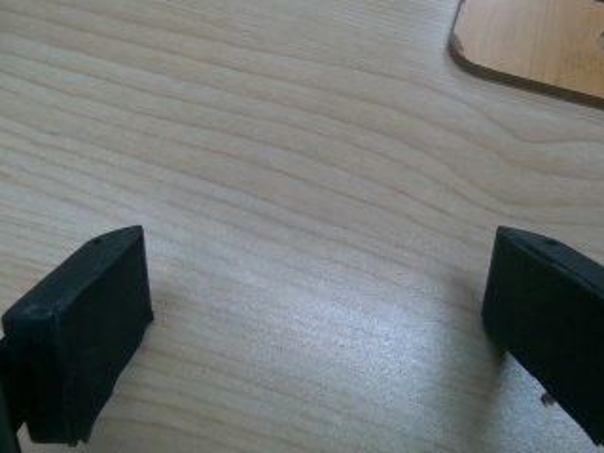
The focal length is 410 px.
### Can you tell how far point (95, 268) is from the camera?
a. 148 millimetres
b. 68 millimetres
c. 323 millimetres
b

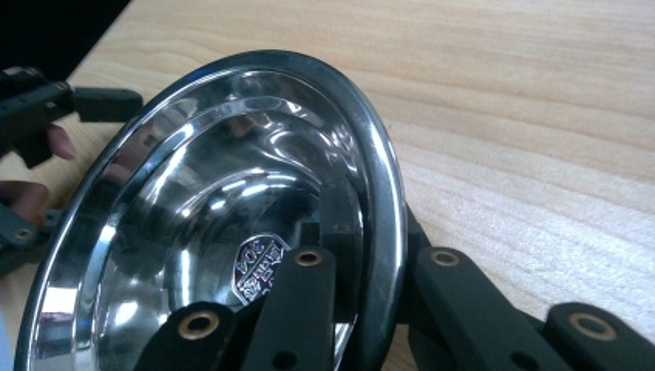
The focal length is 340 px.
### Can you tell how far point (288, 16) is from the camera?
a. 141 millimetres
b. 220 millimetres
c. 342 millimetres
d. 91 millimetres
b

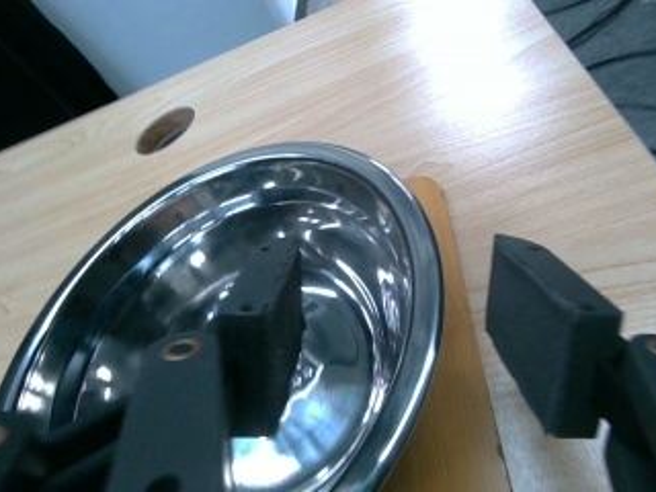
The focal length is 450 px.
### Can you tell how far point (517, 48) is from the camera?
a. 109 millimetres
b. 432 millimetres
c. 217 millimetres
c

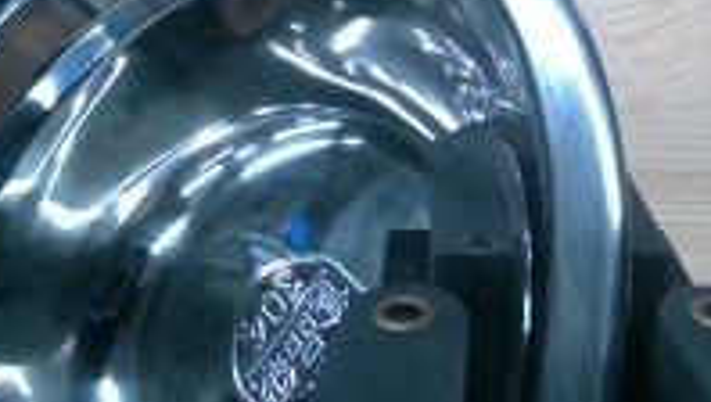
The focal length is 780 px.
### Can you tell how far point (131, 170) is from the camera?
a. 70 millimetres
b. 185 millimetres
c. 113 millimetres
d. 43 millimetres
b

